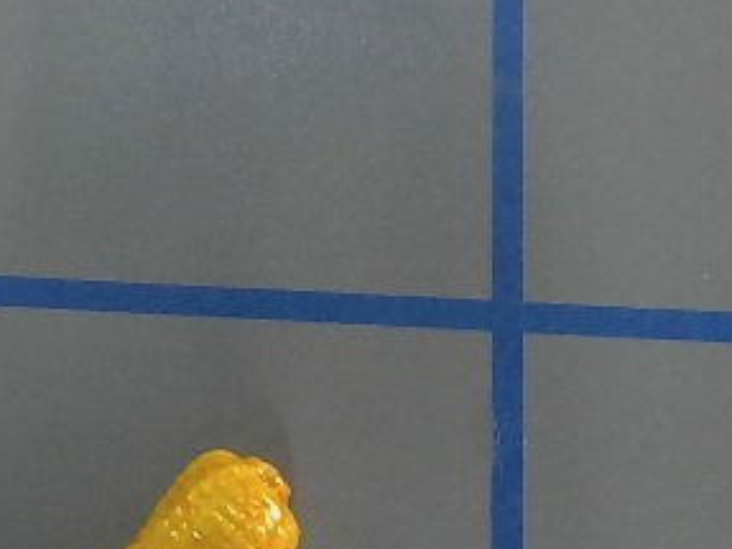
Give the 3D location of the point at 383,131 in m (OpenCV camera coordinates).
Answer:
(0.006, -0.048, 0.399)

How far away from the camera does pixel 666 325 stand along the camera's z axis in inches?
15.71

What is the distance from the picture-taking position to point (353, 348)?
1.274 ft

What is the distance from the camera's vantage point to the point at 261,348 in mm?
386

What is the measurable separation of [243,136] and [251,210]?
0.026 metres

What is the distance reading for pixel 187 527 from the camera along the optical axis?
335 mm

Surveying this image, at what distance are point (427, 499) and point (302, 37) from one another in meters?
0.158

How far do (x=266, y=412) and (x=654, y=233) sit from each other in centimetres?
14.0

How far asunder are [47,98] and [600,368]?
0.203 metres

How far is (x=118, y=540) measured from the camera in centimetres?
37.4

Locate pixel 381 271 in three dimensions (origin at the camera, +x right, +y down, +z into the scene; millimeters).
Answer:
(5, -1, 393)

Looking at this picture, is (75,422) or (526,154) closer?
(75,422)

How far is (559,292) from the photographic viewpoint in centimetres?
39.7

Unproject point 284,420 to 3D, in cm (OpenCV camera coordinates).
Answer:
(-2.6, 4.6, 38.3)

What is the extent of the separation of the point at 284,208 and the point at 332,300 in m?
0.034

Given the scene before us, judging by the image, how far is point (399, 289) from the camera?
39.2 cm

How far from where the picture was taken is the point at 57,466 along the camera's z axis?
1.229 feet

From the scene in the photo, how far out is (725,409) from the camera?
15.65 inches

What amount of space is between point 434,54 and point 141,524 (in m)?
0.183
